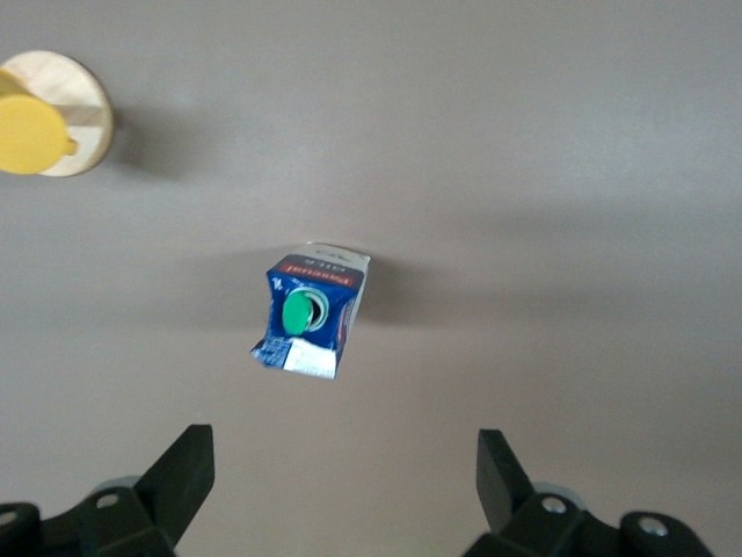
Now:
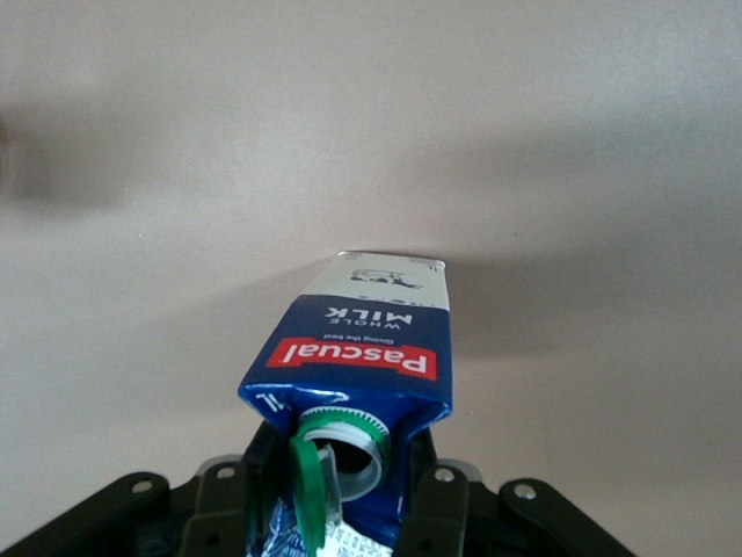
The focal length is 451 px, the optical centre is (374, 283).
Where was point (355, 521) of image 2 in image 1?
[307, 338]
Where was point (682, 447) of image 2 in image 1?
[503, 397]
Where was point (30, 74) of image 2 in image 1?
[149, 91]
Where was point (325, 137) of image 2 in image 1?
[321, 166]
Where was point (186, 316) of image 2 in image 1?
[209, 258]
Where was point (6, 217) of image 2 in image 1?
[106, 172]
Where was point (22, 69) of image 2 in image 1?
[145, 87]
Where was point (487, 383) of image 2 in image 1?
[392, 336]
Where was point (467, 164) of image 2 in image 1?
[401, 199]
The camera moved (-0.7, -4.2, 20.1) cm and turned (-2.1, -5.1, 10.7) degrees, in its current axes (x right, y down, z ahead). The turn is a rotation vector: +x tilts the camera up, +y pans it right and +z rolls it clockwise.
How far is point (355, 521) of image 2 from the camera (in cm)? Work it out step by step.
Same point in image 1: (307, 338)
Lens distortion: small
Without the rotation = (307, 338) rotated by (2.1, 5.1, -10.7) degrees = (357, 329)
Parallax in y = 329 − 521 = -192 px
Pixels from centre = 329 − 283 = 46 px
Depth = (focal length × move down − pixels from centre × move ahead) ÷ parallax = (451 × (-4.2) − 46 × 20.1) ÷ (-192) = (-1894.2 − 924.6) ÷ (-192) = -2818.8 ÷ (-192) = 14.7 cm
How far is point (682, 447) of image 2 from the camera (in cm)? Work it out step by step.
Same point in image 1: (503, 397)
Lens distortion: small
Without the rotation = (503, 397) rotated by (2.1, 5.1, -10.7) degrees = (564, 353)
Parallax in x = 564 − 682 = -118 px
Pixels from centre = 564 − 374 = 190 px
Depth = (focal length × move right − pixels from centre × move ahead) ÷ parallax = (451 × (-0.7) − 190 × 20.1) ÷ (-118) = (-315.7 − 3819) ÷ (-118) = -4134.7 ÷ (-118) = 35.0 cm
